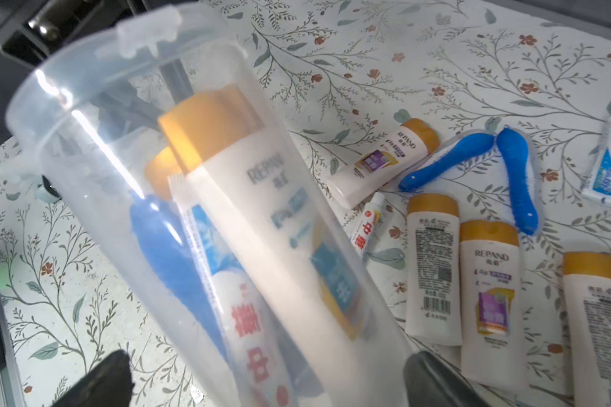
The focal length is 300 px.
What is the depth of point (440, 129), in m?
0.340
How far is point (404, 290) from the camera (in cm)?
27.4
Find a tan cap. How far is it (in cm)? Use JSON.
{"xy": [594, 264], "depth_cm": 23.1}
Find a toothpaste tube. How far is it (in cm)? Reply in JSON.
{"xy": [606, 183], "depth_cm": 27.0}
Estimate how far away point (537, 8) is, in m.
0.393
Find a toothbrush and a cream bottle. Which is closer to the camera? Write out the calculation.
Toothbrush: pixel (473, 143), depth ≈ 30.4 cm
Cream bottle: pixel (431, 211), depth ≈ 27.6 cm
Depths: 27.6 < 30.4
Answer: cream bottle
